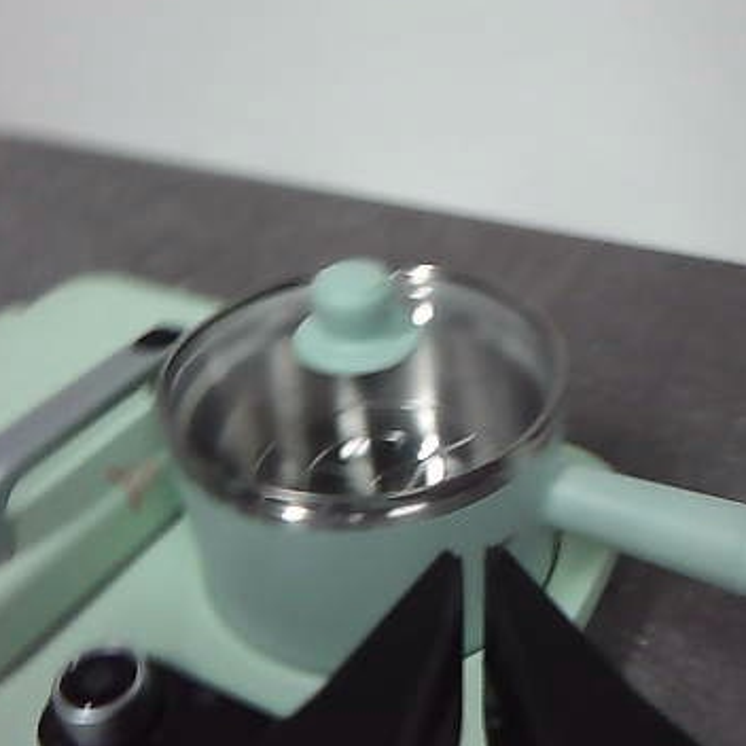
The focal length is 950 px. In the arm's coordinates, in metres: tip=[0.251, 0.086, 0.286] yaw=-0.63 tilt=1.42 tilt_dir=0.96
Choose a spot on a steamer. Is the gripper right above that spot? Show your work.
Steamer: pixel (331, 579)
Spot straight below the gripper: below the picture
Error right in the picture: about -0.057 m
Error up in the picture: about 0.158 m
Picture right, in the arm's axes = (cos(yaw), sin(yaw)) = (cos(-0.63), sin(-0.63)) = (0.808, -0.589)
Picture up, in the arm's axes = (-sin(yaw), cos(yaw)) = (0.589, 0.808)
Move = error right * picture right + error up * picture up = -0.057 * (0.808, -0.589) + 0.158 * (0.589, 0.808) = (0.047, 0.161) m
Target = tip + move = (0.251, 0.086) + (0.047, 0.161) = (0.298, 0.247) m
Length of the move = sqrt(0.047^2 + 0.161^2) = 0.168 m
Lined up (within 0.02 m)? 0.168 >= 0.02, so no
